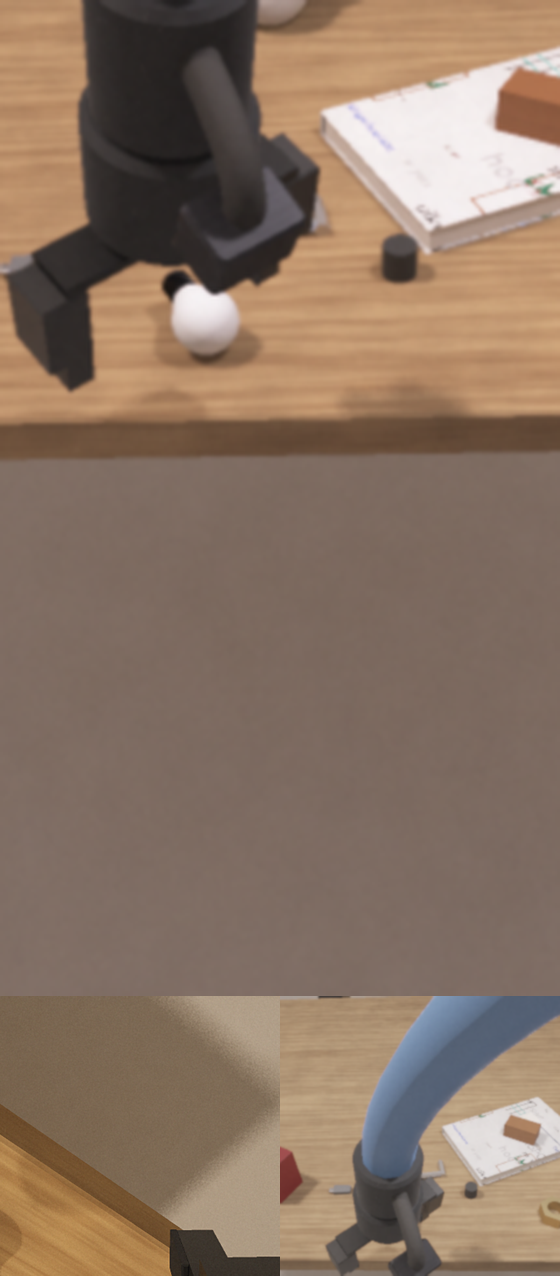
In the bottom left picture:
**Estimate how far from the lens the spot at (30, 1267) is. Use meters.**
0.241 meters

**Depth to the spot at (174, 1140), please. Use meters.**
1.075 meters

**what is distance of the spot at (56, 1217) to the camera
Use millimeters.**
225 millimeters

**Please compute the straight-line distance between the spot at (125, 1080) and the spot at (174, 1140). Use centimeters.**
19.7 centimeters

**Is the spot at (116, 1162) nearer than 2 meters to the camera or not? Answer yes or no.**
yes

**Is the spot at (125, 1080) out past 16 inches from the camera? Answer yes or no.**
yes

